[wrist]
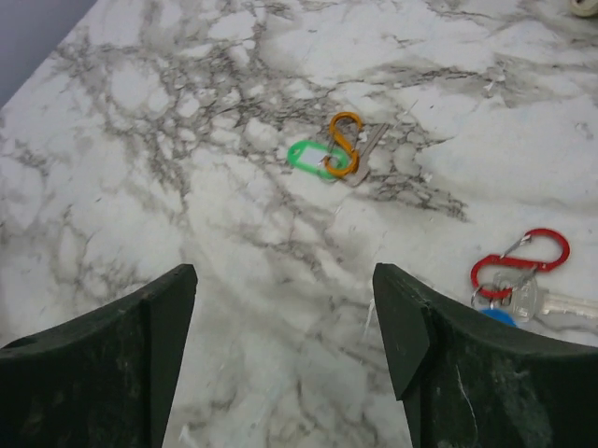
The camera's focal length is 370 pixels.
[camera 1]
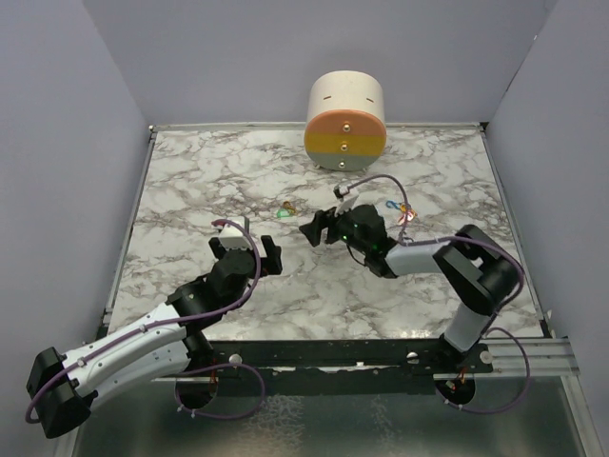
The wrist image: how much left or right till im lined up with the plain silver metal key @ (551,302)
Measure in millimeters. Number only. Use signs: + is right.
+132
